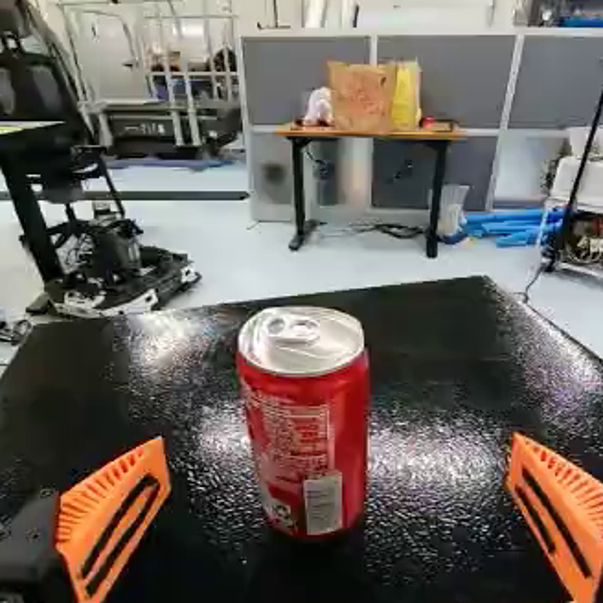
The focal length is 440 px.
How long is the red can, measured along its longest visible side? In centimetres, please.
around 11.3 cm
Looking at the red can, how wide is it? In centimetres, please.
around 5.5 cm
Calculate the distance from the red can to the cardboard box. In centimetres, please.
around 241.7 cm
